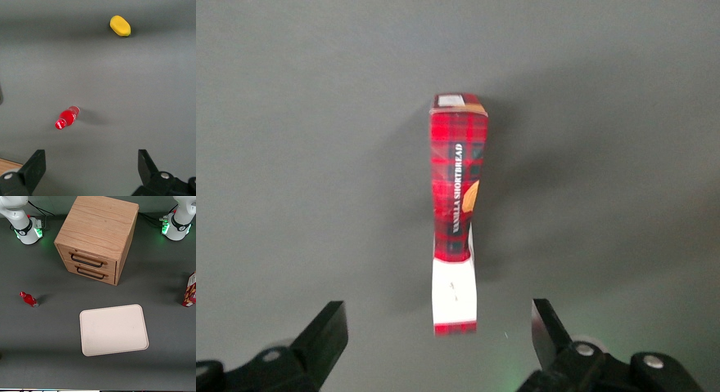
Query: Need depth of the box near (456, 214) from the camera.
Result: Looks like 0.25 m.
Query: Quick one: the spot at (565, 197) or the spot at (274, 124), which is farther out from the camera?
Result: The spot at (565, 197) sits farther back.
Query: How much distance lies between the box near (456, 214) and the spot at (421, 239), point to point?
Result: My estimate is 0.14 m.
Query: How far does the spot at (574, 183) sit from the spot at (565, 197)?
Result: It's about 0.02 m.
Query: What's the distance between the spot at (540, 213) and the spot at (274, 124)?
Result: Roughly 0.30 m in a straight line.
Query: So how far away from us is the spot at (421, 239) in this picture?
Result: Its depth is about 0.37 m.
Query: What is the distance between the spot at (231, 280) and the spot at (702, 19), measured point to point?
Result: I'd say 0.57 m.
